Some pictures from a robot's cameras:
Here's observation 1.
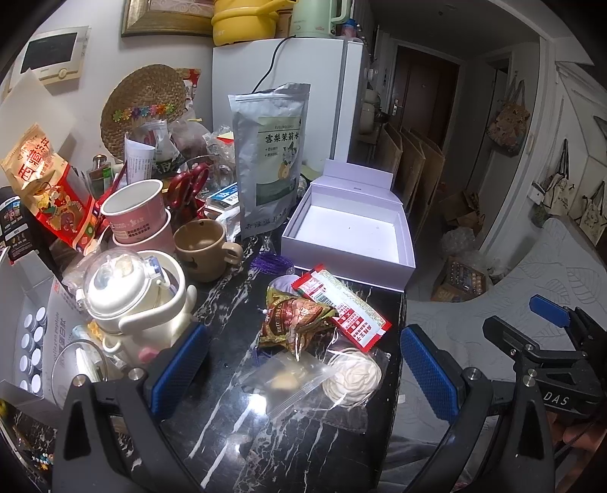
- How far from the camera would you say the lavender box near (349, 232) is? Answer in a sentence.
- The estimated depth of the lavender box near (349, 232) from the camera is 0.485 meters.
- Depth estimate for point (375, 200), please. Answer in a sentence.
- From where the picture was taken, point (375, 200) is about 0.504 meters away.
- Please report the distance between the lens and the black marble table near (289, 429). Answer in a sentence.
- Measured from the camera, the black marble table near (289, 429) is 0.207 meters away.
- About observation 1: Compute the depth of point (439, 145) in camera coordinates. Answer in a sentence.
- Point (439, 145) sits 2.713 meters from the camera.
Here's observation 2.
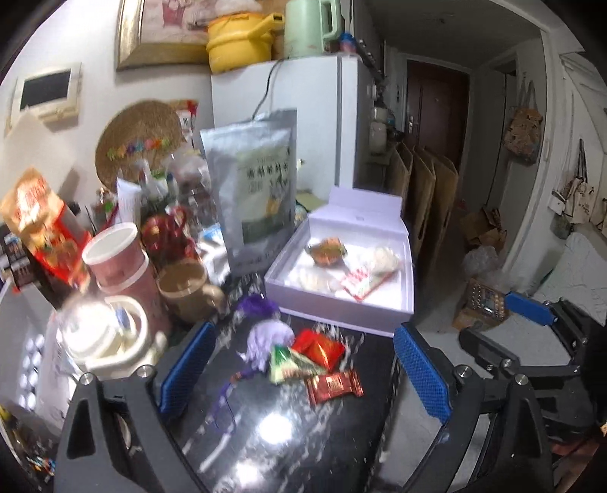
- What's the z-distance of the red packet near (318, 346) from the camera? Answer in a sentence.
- The red packet near (318, 346) is at a depth of 0.282 meters.
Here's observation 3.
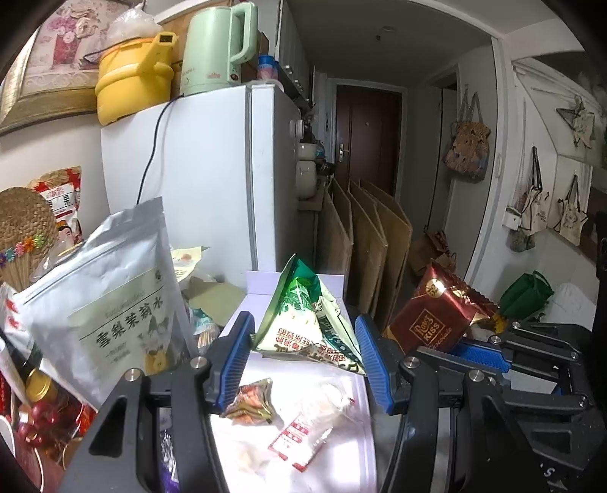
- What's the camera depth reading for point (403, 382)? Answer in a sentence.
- Point (403, 382) lies at roughly 0.067 meters from the camera.
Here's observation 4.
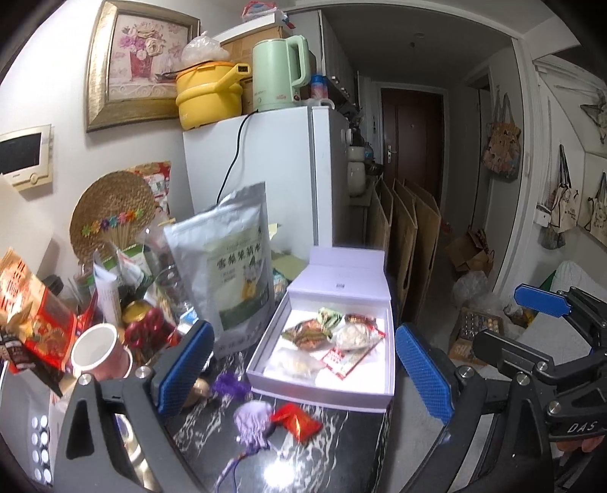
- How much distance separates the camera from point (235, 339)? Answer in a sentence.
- Looking through the camera, point (235, 339) is about 0.400 meters away.
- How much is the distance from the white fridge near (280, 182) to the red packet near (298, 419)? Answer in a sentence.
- A string stretched from the white fridge near (280, 182) to the red packet near (298, 419) would measure 0.573 meters.
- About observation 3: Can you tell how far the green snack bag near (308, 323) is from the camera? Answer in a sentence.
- The green snack bag near (308, 323) has a depth from the camera of 0.100 meters.
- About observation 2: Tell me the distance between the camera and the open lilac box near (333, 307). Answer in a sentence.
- The distance from the camera to the open lilac box near (333, 307) comes out to 0.323 meters.
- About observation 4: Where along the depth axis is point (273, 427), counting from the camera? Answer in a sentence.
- In camera coordinates, point (273, 427) has a depth of 0.278 meters.
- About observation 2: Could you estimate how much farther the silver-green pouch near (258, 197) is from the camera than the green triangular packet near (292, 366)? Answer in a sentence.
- Relative to the green triangular packet near (292, 366), the silver-green pouch near (258, 197) is further back by 0.116 meters.
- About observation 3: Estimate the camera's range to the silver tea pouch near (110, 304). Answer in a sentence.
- The silver tea pouch near (110, 304) appears at a camera distance of 0.163 meters.
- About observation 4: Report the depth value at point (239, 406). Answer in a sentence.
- By my estimate, point (239, 406) is 0.311 meters from the camera.
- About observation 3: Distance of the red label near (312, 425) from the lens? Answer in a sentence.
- Along the camera's viewing axis, the red label near (312, 425) is 0.257 meters out.
